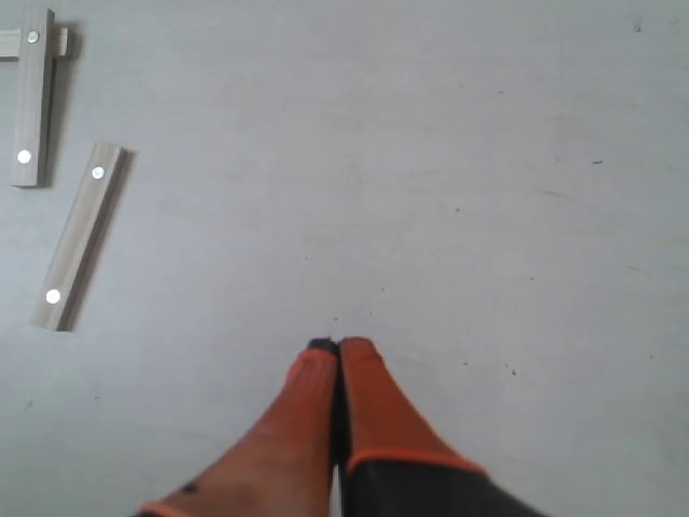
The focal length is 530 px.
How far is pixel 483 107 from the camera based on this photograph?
29.4cm

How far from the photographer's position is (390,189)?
293mm

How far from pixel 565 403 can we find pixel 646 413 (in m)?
0.036

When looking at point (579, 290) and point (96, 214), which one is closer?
point (579, 290)

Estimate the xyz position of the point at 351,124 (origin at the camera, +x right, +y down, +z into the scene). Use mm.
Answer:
(5, -64, 304)

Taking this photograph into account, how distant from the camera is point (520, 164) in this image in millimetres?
285

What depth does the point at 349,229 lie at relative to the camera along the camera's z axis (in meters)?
0.292

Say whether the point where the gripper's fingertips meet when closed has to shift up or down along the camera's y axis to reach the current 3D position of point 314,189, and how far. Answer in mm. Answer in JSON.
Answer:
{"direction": "up", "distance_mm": 59}

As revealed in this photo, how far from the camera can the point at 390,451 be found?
0.073 meters

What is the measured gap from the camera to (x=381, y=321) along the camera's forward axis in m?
0.281

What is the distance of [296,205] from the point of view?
11.80 inches

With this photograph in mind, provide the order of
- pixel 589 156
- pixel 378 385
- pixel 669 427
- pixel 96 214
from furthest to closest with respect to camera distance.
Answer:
pixel 96 214, pixel 589 156, pixel 669 427, pixel 378 385

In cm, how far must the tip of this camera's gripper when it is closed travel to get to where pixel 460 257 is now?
17.4

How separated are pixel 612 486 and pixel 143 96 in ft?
1.079

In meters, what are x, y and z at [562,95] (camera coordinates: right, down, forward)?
(0.119, -0.076, 0.289)

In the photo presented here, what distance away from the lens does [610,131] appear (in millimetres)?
282

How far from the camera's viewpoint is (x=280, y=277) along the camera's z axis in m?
0.293

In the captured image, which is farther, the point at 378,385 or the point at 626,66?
the point at 626,66

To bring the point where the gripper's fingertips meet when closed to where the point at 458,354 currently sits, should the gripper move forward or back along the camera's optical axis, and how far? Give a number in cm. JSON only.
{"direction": "forward", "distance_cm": 15.2}

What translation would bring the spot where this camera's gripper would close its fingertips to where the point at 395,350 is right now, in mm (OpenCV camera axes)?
(28, 28, 157)

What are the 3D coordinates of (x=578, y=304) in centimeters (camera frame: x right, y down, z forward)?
(11.8, 3.4, 26.8)

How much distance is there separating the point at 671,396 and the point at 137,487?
0.272 m

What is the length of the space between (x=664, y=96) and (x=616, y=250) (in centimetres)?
8.7

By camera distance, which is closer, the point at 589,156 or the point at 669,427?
the point at 669,427

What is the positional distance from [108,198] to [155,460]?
0.150 meters

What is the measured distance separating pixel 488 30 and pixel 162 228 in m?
0.218

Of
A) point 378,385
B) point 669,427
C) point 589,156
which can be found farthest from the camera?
point 589,156
